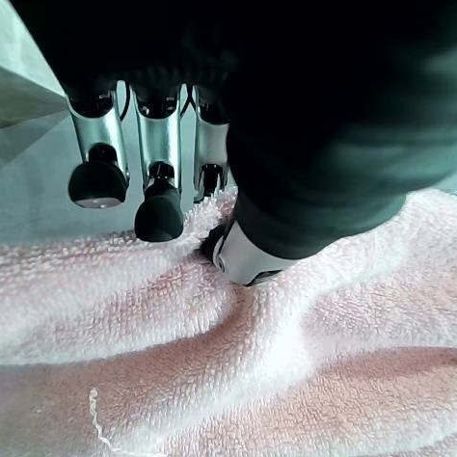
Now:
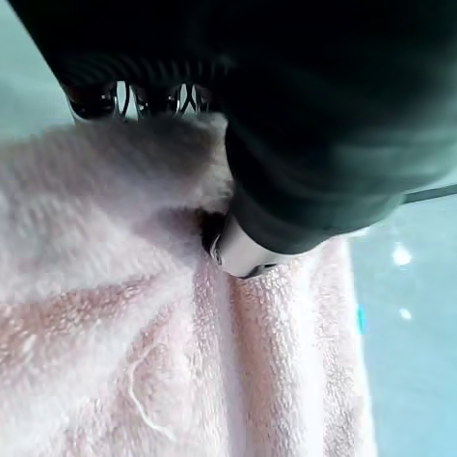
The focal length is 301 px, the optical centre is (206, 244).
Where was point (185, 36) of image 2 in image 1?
on the gripper
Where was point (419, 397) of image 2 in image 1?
out of view
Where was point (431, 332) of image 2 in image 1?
out of view
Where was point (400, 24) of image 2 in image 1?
on the gripper
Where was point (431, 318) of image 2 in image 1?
out of view
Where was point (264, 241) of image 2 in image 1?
on the gripper
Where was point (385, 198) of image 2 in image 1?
on the gripper
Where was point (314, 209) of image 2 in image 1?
on the gripper
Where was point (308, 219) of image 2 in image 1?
on the gripper
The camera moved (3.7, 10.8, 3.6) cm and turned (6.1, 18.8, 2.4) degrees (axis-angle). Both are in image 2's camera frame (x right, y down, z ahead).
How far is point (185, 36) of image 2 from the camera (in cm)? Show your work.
Same point in image 1: it moves with the camera, so can't triangulate
Estimated depth ≈ 5.5 cm
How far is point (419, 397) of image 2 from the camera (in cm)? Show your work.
Same point in image 1: out of view, so can't triangulate
Estimated depth ≈ 27.7 cm
